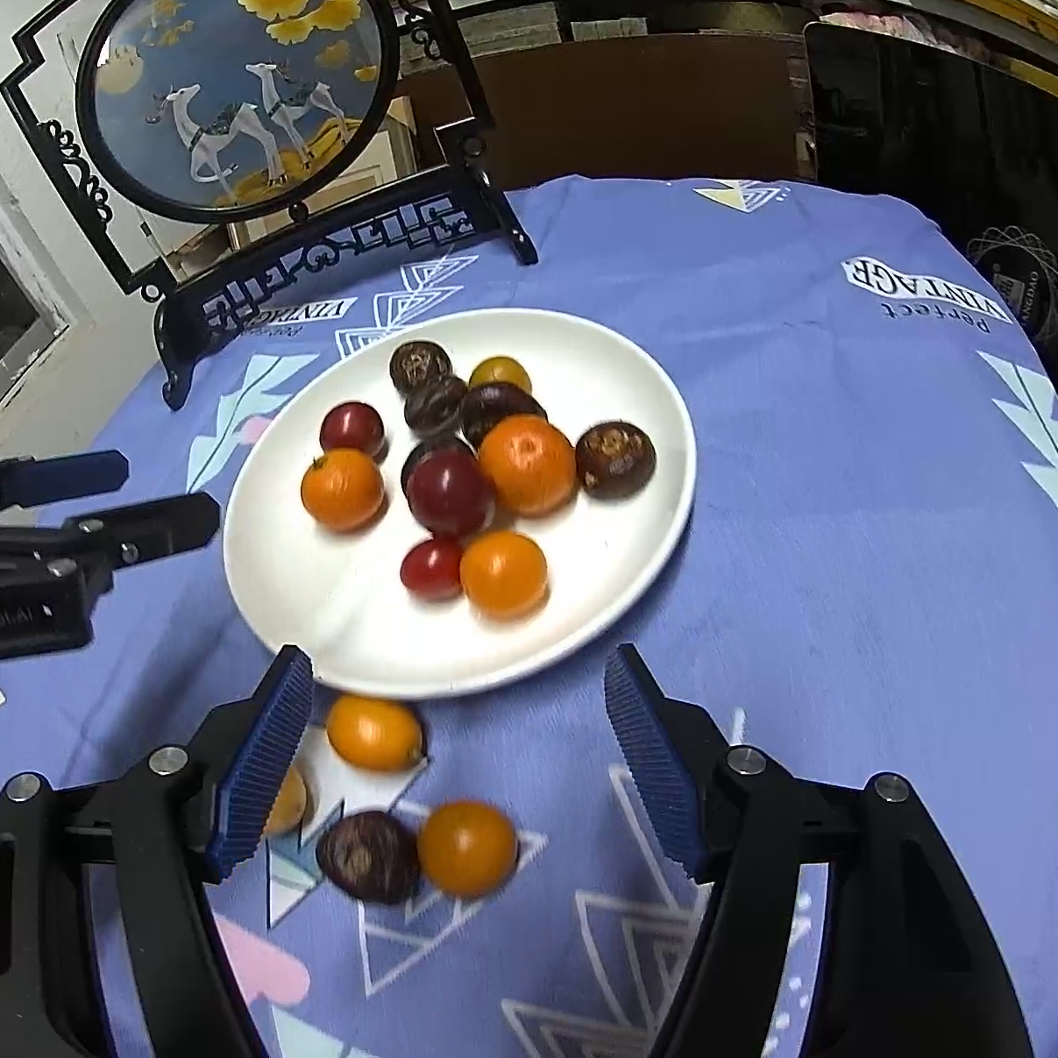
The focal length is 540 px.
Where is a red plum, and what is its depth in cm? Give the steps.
Pixel: (450, 491)
Edges: (429, 453), (470, 535)
Span in the image = √((470 - 429)² + (535 - 453)²) = 92 px
Physical span ≈ 3.9 cm
Distance from the camera = focal length · physical span / span in the image = 540 · 3.9 / 92 = 22.9 cm
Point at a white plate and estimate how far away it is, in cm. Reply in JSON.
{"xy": [634, 375], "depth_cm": 28.0}
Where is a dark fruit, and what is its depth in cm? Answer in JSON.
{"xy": [368, 855], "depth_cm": 17.6}
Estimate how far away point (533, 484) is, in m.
0.245
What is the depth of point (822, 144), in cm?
66.2
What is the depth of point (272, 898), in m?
0.187
